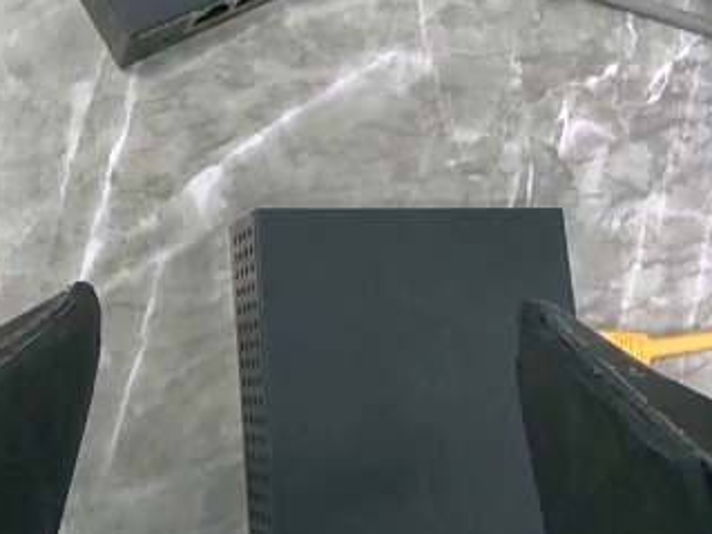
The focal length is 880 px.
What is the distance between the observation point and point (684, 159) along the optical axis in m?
0.325

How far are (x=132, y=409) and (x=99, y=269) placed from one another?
3.9cm

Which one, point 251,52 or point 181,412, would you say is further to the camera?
point 251,52

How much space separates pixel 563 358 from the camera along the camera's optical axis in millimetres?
122

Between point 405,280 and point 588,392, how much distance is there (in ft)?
0.446

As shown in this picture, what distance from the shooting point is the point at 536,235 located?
265mm

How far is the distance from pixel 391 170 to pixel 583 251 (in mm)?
75

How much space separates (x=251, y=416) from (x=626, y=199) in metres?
0.158

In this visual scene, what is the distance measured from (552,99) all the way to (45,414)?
22.8 centimetres

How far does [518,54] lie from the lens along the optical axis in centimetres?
30.3

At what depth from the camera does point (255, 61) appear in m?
0.265

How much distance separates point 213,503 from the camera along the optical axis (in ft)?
0.792

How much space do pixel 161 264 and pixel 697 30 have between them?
0.228 meters

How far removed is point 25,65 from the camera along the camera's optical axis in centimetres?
23.8

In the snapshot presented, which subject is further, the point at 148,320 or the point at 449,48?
the point at 449,48

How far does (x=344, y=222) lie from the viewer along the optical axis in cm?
24.0

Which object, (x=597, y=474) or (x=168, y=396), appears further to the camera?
(x=168, y=396)

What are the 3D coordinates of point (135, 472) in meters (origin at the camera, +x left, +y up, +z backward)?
(0.059, -0.054, -0.235)

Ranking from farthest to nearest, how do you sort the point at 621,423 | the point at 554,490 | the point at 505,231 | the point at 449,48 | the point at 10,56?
1. the point at 449,48
2. the point at 505,231
3. the point at 10,56
4. the point at 554,490
5. the point at 621,423

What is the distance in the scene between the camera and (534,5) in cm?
31.0

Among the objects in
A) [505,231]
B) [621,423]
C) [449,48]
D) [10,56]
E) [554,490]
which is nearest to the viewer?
[621,423]

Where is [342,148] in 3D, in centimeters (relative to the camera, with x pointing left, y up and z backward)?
(0.4, 3.7, -27.1)

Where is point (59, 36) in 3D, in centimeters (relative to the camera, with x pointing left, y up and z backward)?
(8.4, 6.5, -24.2)
